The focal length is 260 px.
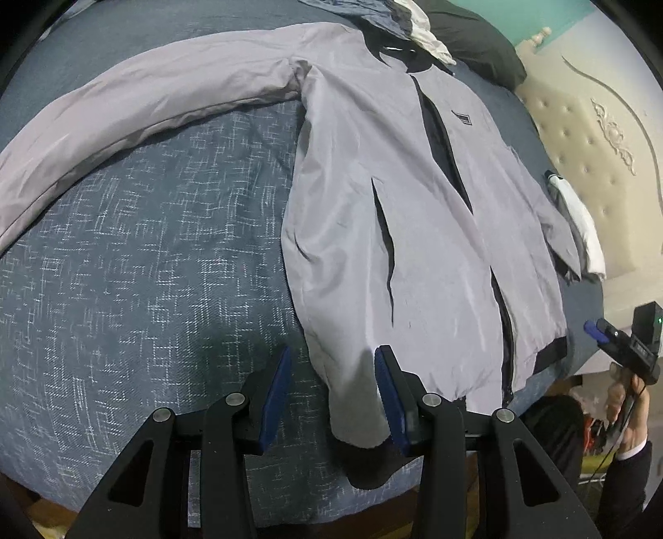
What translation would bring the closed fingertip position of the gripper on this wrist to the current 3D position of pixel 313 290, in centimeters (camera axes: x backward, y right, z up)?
(-3.7, -1.1, 2.9)

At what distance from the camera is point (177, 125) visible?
0.164 m

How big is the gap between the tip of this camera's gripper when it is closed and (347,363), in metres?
0.023

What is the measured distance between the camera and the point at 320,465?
0.147 metres

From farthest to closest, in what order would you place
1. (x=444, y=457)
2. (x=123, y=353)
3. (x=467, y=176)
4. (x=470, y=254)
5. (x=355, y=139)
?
(x=467, y=176), (x=470, y=254), (x=355, y=139), (x=123, y=353), (x=444, y=457)

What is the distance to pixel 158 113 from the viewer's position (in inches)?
5.56

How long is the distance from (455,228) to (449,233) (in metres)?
0.018

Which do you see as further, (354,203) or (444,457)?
(354,203)

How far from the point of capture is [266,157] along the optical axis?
0.202 meters

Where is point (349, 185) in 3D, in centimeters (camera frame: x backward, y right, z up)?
(-20.7, 1.6, 8.2)

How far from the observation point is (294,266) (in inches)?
6.85

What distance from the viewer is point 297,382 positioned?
0.532 ft

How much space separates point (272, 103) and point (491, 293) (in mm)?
325

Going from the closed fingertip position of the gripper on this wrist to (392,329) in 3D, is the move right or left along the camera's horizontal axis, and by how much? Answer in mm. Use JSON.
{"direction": "right", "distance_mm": 45}

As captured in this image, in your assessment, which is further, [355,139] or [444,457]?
[355,139]

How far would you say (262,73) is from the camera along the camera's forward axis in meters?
0.187

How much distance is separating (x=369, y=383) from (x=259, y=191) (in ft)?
0.537

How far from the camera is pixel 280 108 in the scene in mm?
223

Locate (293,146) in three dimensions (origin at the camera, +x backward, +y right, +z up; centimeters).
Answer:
(-21.6, -3.5, 12.7)

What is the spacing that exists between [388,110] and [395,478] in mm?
396

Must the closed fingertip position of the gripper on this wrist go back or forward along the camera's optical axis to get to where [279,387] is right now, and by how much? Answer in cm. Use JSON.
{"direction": "back", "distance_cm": 4.1}

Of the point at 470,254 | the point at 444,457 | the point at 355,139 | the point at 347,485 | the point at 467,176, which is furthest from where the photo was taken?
the point at 467,176

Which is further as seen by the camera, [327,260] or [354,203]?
[354,203]

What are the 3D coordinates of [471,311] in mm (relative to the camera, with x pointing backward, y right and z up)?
(-226, 140, -30)

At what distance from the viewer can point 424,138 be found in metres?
0.305

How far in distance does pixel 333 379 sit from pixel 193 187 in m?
0.174

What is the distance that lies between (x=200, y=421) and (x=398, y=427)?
6.4 centimetres
